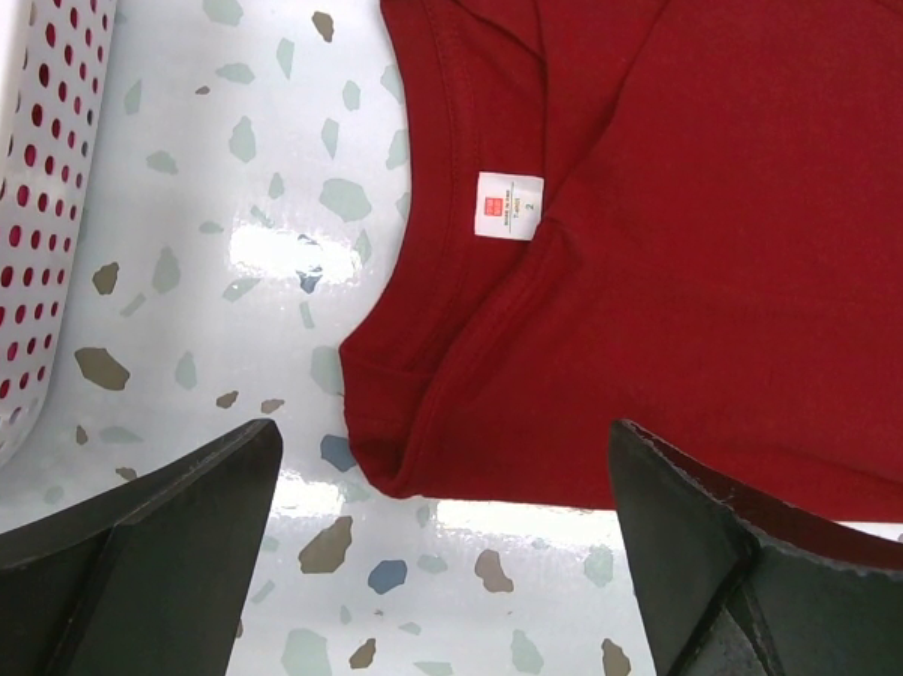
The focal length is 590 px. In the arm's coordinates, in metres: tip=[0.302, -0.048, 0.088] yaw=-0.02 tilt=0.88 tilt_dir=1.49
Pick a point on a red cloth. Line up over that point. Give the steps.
Red cloth: pixel (726, 284)
Where the gripper would land: (434, 406)
Offset right in the image ≈ 0.116 m
Offset up in the image ≈ 0.047 m
Image right, in the arm's axes = (cos(yaw), sin(yaw)) = (cos(-0.02), sin(-0.02)) = (1.000, -0.020)
Image up, in the arm's axes = (-sin(yaw), cos(yaw)) = (0.020, 1.000)
Move = offset right · image right + offset up · image up = 0.116 · (1.000, -0.020) + 0.047 · (0.020, 1.000) = (0.117, 0.045) m
Goal = tip + move = (0.302, -0.048) + (0.117, 0.045) = (0.419, -0.003) m
Distance to move = √(0.117² + 0.045²) = 0.125 m
Lined up before the move (within 0.02 m)? 0.125 ≥ 0.02, so no
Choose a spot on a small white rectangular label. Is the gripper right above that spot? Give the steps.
Small white rectangular label: pixel (510, 199)
Where the gripper would land: (434, 406)
Offset right in the image ≈ 0.029 m
Offset up in the image ≈ 0.080 m
Image right, in the arm's axes = (cos(yaw), sin(yaw)) = (cos(-0.02), sin(-0.02)) = (1.000, -0.020)
Image up, in the arm's axes = (-sin(yaw), cos(yaw)) = (0.020, 1.000)
Move = offset right · image right + offset up · image up = 0.029 · (1.000, -0.020) + 0.080 · (0.020, 1.000) = (0.031, 0.079) m
Goal = tip + move = (0.302, -0.048) + (0.031, 0.079) = (0.333, 0.031) m
Distance to move = √(0.031² + 0.079²) = 0.085 m
Lined up (within 0.02 m)? 0.085 ≥ 0.02, so no
